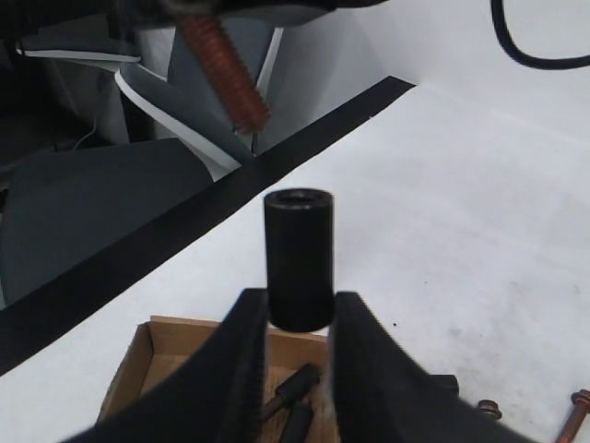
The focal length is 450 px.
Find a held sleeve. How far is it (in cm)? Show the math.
Location: (300, 250)
Opposite edges: (298, 188), (298, 332)
Size in the image = 332 − 188 = 144 px
Physical size ≈ 3.7 cm
Depth = focal length × physical size ÷ size in the image = 450 × 3.7 ÷ 144 = 11.6 cm
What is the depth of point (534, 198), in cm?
56.3
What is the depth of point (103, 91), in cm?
142.9
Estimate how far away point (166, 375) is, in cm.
36.4
